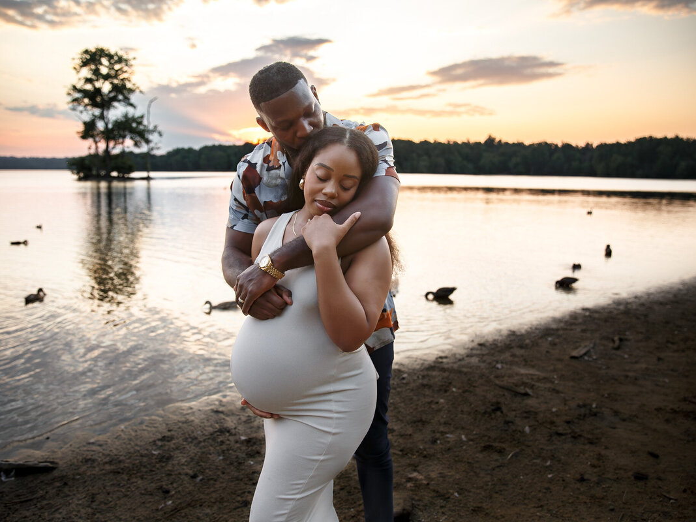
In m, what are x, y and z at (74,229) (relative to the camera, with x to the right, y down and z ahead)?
(-10.48, -1.22, 18.36)

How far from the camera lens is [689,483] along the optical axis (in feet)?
11.5

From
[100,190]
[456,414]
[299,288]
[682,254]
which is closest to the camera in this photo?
[299,288]

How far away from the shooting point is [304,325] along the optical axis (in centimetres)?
176

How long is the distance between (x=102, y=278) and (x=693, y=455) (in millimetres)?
10804

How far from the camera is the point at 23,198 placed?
3368cm

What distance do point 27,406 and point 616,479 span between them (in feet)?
17.8

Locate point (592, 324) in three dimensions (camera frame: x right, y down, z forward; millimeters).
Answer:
(3877, 1008, 7758)

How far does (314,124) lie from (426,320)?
6.43 meters

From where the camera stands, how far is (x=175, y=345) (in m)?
6.75

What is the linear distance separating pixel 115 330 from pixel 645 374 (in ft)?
23.5

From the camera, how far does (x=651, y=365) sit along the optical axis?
5.90m

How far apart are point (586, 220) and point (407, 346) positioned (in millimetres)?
22095

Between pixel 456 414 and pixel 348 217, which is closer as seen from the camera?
pixel 348 217

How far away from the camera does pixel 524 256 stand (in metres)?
14.7

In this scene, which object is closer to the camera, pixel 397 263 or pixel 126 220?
pixel 397 263

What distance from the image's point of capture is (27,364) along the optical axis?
235 inches

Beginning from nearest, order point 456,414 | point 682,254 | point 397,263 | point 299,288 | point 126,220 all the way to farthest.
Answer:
point 299,288 < point 397,263 < point 456,414 < point 682,254 < point 126,220

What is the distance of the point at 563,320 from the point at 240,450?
19.9 feet

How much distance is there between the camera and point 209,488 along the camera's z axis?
348 cm

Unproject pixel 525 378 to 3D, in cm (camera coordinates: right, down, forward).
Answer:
(200, 132, 551)

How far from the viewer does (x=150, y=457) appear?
12.8 ft
